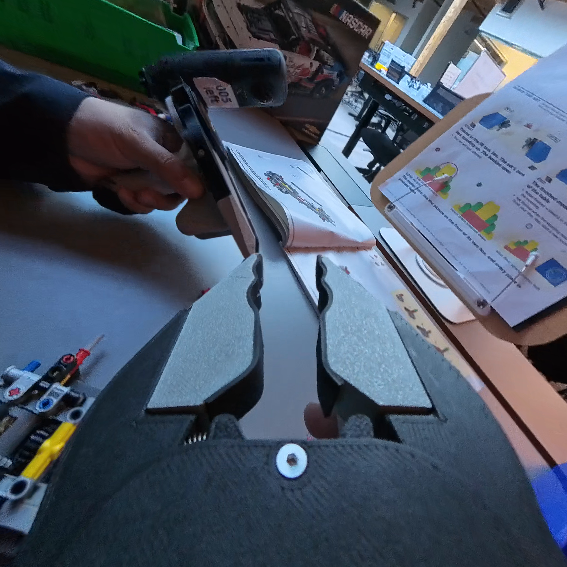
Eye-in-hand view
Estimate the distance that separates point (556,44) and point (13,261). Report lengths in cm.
Point (556,44) and point (13,261) are 806.6 centimetres apart.
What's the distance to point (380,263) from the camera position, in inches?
The range from the camera to point (380,263) is 16.8 inches.
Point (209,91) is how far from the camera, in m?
The camera sees point (209,91) at a depth of 0.236 metres.
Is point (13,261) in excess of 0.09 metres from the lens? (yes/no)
yes
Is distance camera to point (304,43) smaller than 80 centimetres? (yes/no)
yes
